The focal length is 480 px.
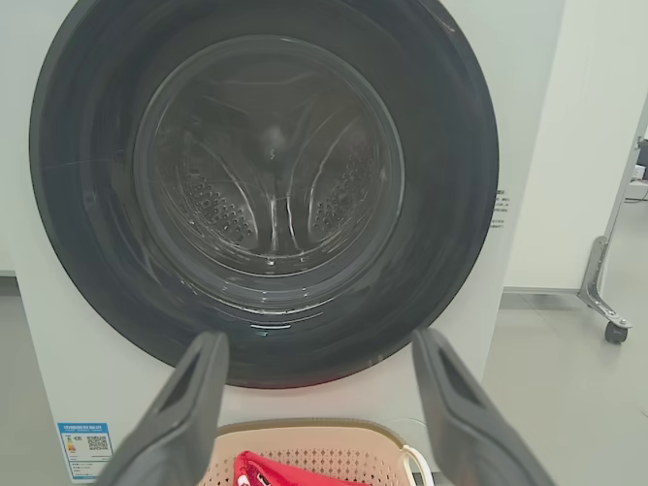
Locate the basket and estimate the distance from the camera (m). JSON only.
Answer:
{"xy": [310, 430], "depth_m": 0.596}

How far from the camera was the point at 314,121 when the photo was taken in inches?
21.04

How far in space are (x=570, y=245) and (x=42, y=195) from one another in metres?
1.180

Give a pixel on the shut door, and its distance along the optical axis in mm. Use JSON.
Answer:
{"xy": [455, 164], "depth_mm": 509}

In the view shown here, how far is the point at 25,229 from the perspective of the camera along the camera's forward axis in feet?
1.711

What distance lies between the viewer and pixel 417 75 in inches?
19.07

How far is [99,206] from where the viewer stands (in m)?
0.506

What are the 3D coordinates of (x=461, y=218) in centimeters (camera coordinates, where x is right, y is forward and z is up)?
(14.7, 50.9, 2.5)

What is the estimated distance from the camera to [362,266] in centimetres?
57.1

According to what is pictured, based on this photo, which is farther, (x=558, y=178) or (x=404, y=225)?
(x=558, y=178)

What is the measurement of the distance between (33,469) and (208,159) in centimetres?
48.7

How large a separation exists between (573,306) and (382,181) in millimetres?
1029

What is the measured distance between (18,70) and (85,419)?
433 mm

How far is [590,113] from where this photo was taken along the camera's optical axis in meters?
1.114

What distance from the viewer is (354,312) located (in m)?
0.551

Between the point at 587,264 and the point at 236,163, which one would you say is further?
the point at 587,264

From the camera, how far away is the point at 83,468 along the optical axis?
0.629 meters

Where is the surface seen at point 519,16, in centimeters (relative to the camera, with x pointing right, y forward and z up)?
(19.5, 49.2, 22.5)
